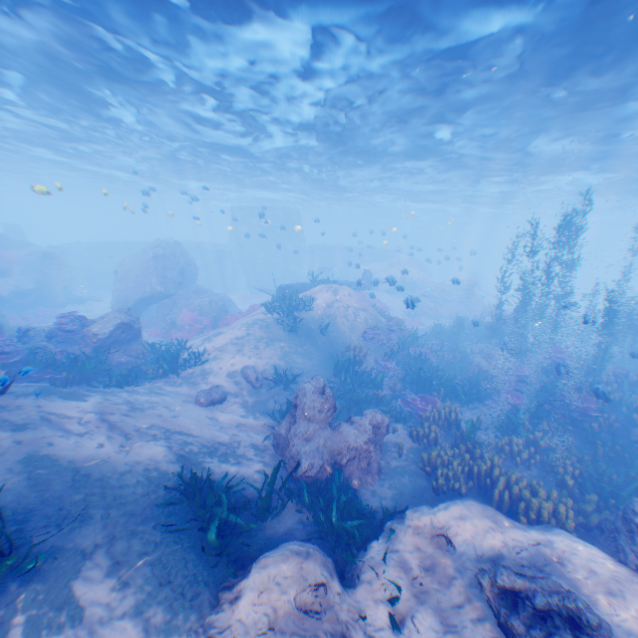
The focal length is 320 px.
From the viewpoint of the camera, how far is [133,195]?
5134 centimetres

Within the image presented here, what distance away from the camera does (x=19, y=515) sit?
15.6 ft

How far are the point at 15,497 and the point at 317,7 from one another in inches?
534

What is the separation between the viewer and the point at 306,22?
1002 cm

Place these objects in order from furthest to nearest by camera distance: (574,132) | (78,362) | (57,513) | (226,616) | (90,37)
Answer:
(574,132), (90,37), (78,362), (57,513), (226,616)

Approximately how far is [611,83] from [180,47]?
54.0ft

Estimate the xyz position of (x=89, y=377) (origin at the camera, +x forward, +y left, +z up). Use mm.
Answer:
(11820, 8514, -2161)

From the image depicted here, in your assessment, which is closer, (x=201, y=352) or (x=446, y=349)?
(x=201, y=352)

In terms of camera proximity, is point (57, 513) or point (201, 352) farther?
point (201, 352)

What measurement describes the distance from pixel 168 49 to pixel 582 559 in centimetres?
1855

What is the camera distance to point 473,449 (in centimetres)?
929

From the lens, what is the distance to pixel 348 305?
58.7ft

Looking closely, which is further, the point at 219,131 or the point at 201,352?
the point at 219,131

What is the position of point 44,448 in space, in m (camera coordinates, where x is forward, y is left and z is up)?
(5.96, 5.13, -2.41)

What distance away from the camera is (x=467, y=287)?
3509cm

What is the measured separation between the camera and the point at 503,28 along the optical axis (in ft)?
32.1

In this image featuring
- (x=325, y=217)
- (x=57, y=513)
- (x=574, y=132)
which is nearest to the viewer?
(x=57, y=513)

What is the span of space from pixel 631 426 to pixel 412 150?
62.4ft

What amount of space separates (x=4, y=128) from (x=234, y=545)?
101 feet

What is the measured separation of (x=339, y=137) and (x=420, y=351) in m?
14.0

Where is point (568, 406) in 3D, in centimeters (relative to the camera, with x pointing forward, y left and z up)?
(1104, -864, -302)

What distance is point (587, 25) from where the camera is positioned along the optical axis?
9.48m

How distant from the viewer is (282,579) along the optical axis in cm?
486
